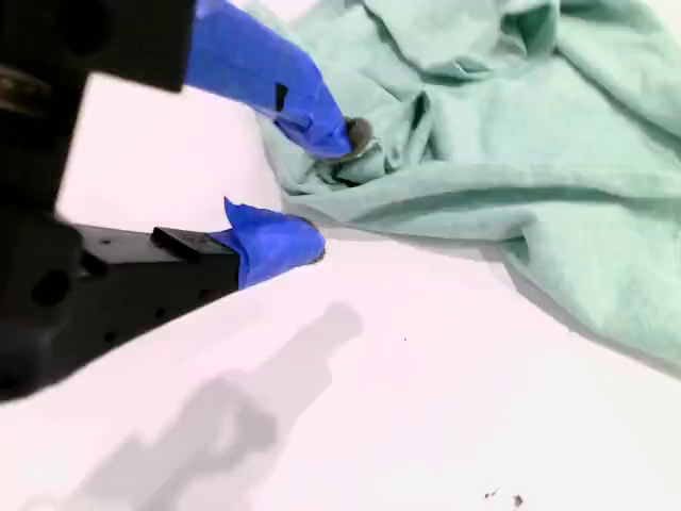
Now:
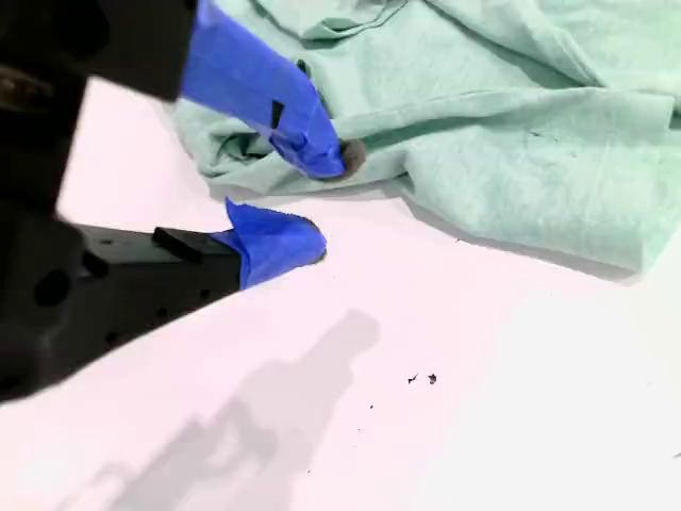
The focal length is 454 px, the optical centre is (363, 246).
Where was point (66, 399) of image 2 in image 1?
[79, 426]
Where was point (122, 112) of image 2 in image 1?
[232, 119]
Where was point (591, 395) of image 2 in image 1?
out of view
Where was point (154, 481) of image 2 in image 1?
out of view
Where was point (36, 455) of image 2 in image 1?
[26, 487]
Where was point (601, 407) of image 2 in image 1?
out of view
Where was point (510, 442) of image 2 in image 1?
out of view
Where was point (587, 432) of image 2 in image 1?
out of view
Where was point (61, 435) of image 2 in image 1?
[60, 471]
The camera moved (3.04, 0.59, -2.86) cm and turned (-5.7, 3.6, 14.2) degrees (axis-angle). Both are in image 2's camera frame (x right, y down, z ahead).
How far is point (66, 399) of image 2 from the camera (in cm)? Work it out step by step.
In image 1: (79, 426)
Lens distortion: too large to triangulate
Depth ~ 18.4 cm
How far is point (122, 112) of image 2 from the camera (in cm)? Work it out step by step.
In image 1: (232, 119)
Lens distortion: too large to triangulate
Depth ~ 25.9 cm
